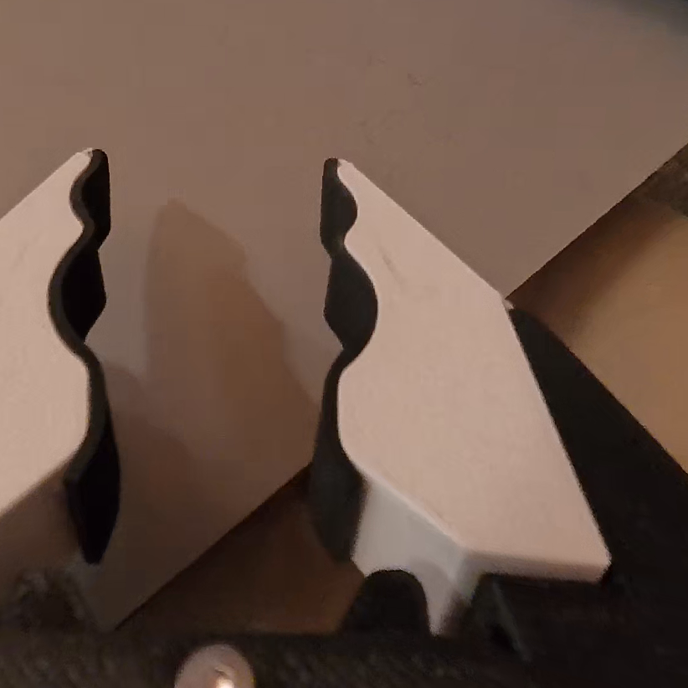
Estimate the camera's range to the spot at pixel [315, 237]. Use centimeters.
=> 18.1cm
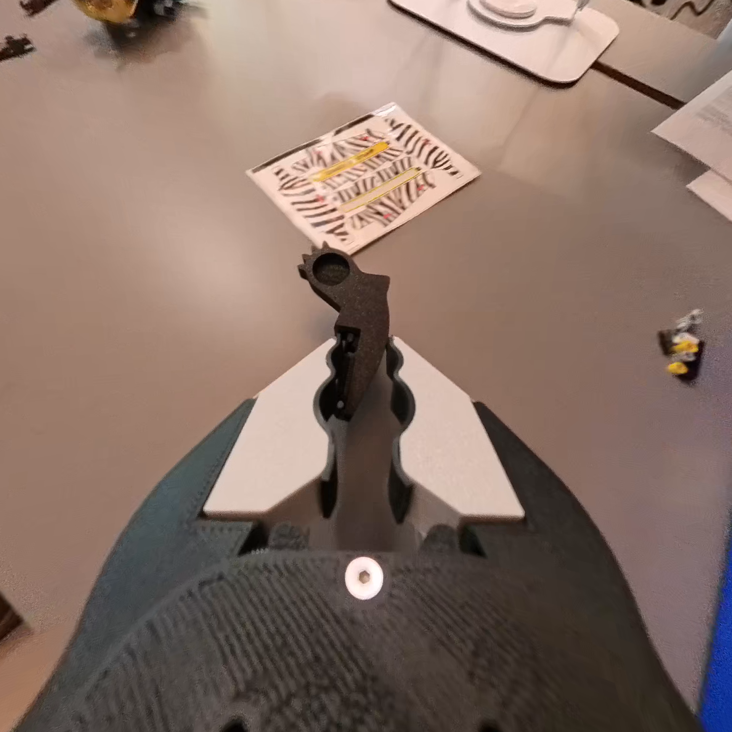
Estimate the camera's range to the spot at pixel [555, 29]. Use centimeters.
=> 32.7cm
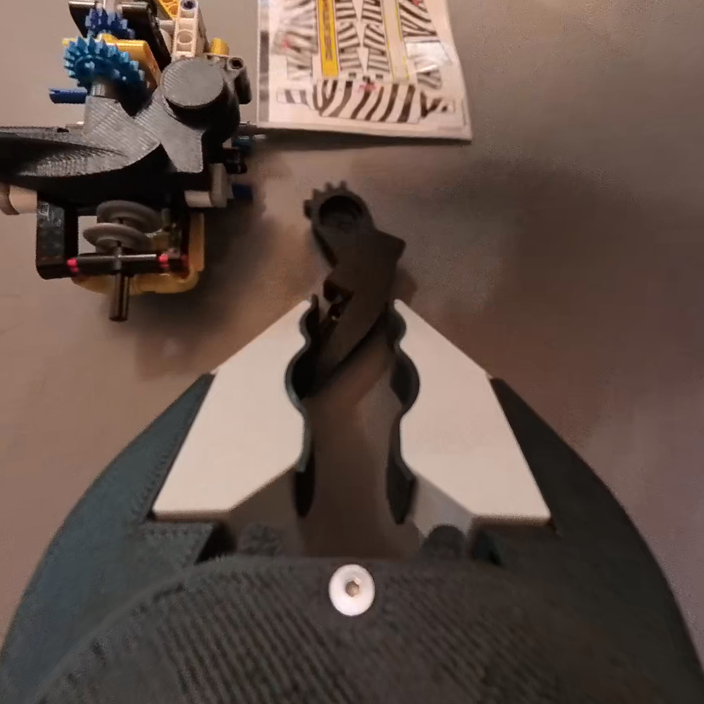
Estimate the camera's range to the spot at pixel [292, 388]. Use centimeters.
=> 9.9cm
